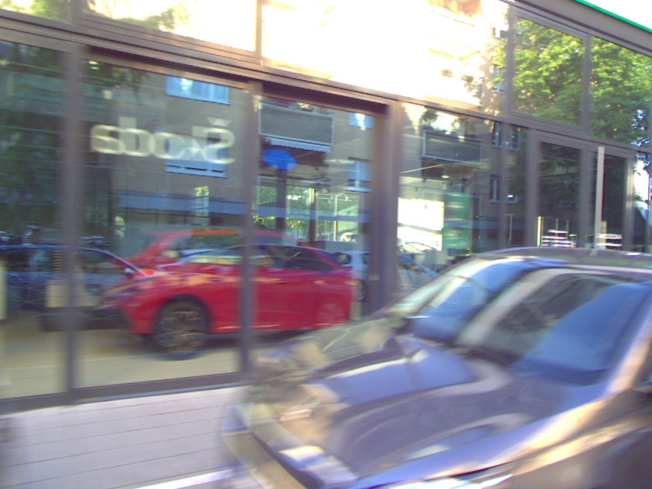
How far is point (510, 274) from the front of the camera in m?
3.80

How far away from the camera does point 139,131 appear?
19358 millimetres

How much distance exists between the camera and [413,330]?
9.43 feet

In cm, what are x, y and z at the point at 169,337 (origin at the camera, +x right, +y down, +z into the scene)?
(-215, 122, 730)

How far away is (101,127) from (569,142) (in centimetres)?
1869

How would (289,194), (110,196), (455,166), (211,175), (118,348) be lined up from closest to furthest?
(118,348), (110,196), (211,175), (289,194), (455,166)

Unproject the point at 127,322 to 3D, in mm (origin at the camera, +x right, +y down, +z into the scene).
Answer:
(-2567, 968, 6901)

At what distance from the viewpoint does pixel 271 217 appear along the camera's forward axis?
22299 millimetres

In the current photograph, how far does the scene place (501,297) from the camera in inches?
155

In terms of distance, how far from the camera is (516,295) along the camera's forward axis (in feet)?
13.0

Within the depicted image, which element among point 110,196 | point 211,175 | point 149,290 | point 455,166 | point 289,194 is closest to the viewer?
point 149,290

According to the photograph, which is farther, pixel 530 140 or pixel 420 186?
pixel 420 186

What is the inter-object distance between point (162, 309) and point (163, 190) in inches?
536

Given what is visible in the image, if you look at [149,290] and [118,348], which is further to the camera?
[118,348]

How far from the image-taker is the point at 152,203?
62.0 ft

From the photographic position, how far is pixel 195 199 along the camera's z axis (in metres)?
19.7

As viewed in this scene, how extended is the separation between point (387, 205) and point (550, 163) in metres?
17.8

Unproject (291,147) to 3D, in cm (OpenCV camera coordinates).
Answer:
(-154, -416, 2390)

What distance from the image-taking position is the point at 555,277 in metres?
2.99

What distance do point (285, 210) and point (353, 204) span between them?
12.4ft

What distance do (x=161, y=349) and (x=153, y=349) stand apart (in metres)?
0.11

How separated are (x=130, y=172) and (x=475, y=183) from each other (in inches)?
666

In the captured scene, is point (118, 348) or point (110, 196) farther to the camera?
point (110, 196)
